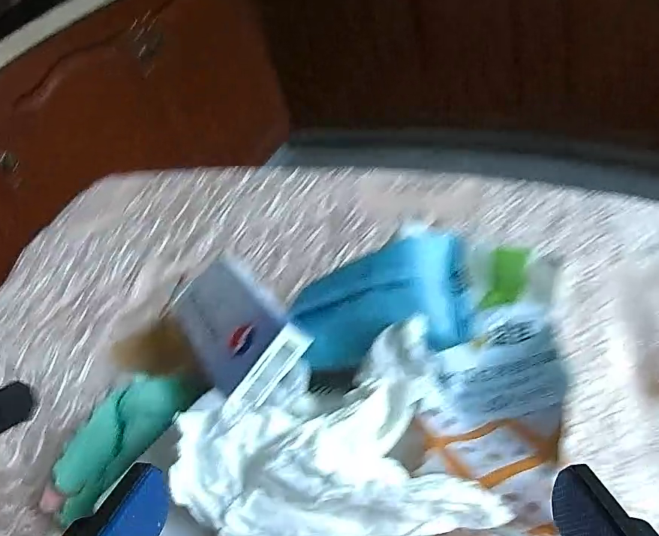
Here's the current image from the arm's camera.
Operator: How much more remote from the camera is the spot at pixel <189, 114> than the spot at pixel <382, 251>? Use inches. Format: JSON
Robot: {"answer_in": 34.1}
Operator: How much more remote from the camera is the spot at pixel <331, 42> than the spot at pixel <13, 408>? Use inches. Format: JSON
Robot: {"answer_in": 43.4}
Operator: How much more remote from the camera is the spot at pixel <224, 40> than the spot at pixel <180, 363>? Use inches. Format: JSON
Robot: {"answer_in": 32.9}
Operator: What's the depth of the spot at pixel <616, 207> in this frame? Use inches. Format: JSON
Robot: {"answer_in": 11.9}
